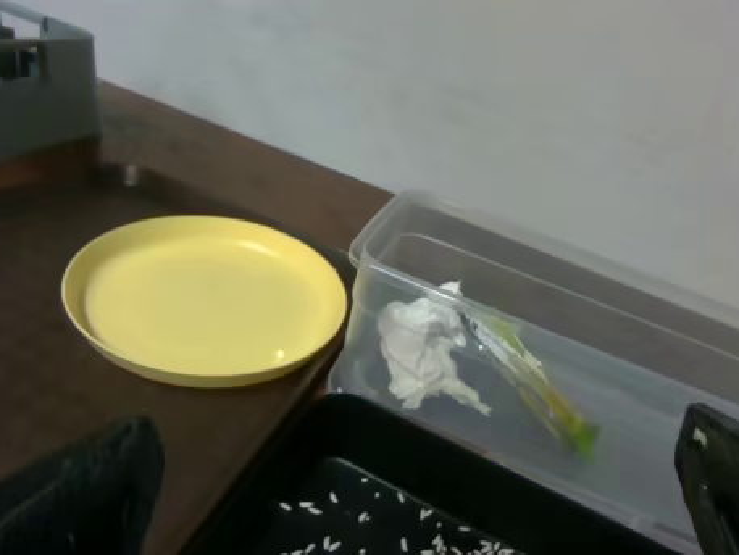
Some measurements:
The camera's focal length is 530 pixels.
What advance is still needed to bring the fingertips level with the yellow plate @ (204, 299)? Around 25.5 cm
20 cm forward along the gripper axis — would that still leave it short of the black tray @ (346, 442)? No
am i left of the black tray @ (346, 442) No
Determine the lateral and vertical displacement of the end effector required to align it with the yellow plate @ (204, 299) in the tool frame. 14.7 cm to the left and 10.7 cm down
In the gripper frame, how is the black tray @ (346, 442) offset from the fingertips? 3.5 cm to the left, 14.0 cm down and 14.9 cm forward
